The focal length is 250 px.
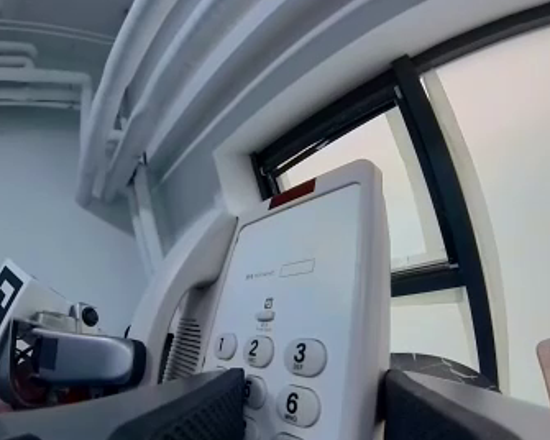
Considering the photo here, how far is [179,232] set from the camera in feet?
5.611

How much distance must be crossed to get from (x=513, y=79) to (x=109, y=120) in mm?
1677

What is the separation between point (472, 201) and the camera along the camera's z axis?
77.0 centimetres

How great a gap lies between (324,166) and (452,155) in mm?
609

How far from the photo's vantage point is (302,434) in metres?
0.069

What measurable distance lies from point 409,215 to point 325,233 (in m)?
1.028

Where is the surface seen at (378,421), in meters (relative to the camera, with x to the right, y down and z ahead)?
(0.034, 0.070, 0.065)

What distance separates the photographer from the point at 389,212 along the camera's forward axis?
1.032 meters

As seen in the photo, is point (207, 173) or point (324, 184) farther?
point (207, 173)

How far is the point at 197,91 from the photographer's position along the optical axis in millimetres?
1151

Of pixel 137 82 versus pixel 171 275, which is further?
pixel 137 82

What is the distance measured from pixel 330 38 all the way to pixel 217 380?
1.020 m

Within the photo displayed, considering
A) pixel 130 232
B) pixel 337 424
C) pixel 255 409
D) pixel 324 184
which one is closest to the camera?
pixel 337 424

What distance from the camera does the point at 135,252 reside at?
1.834m

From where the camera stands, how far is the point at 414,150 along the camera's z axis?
91.8 centimetres

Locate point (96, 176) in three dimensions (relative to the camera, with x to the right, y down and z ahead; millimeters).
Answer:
(-1122, -292, 1443)

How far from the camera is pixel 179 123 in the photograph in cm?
136.8

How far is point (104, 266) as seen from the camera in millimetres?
1661

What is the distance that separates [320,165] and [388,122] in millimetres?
391

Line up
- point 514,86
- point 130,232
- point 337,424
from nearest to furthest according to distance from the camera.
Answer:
1. point 337,424
2. point 514,86
3. point 130,232

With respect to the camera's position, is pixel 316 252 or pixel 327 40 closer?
pixel 316 252

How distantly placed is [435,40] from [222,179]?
3.707ft

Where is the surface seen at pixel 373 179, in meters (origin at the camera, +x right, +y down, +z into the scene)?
(0.042, -0.018, 0.102)
